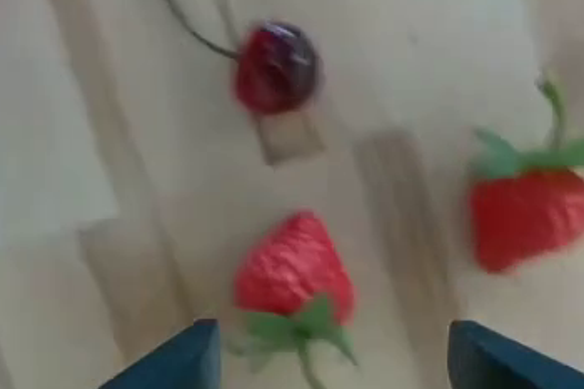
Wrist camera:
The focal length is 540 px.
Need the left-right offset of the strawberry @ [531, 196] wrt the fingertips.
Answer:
right by 0.050 metres
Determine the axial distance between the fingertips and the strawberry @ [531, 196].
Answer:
0.042 metres
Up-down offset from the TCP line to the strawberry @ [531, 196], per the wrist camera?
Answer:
up by 0.020 metres
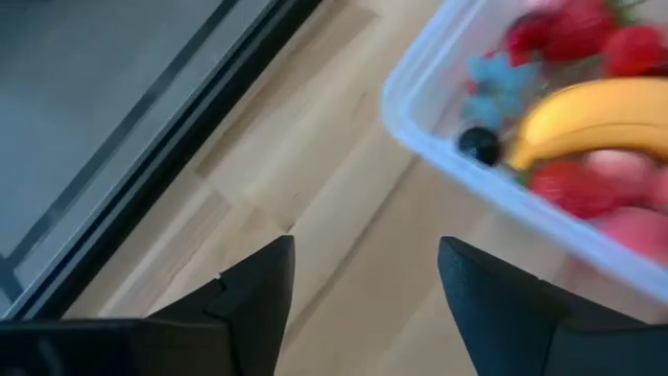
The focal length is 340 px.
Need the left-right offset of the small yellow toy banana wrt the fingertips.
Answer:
right by 0.120 metres
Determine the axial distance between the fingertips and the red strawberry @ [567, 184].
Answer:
0.054 metres
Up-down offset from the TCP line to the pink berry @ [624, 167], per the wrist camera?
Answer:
up by 0.013 metres
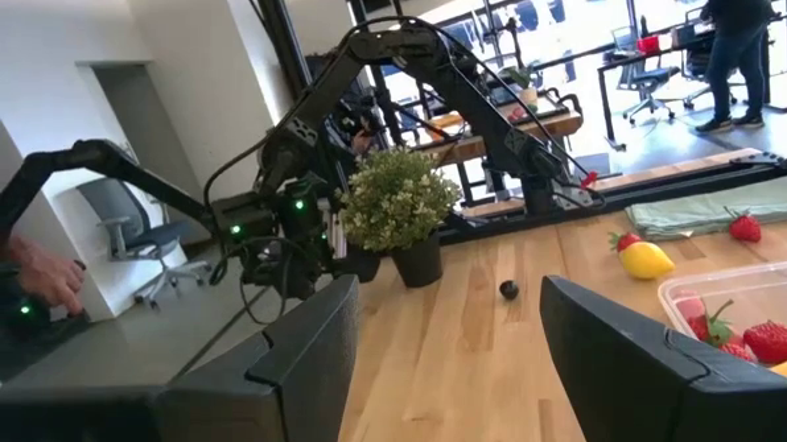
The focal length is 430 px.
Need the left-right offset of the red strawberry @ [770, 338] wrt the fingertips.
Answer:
right by 0.269 metres
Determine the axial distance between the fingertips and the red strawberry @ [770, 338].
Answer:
0.190 metres
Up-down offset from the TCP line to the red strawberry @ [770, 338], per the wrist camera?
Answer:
down by 0.153 metres
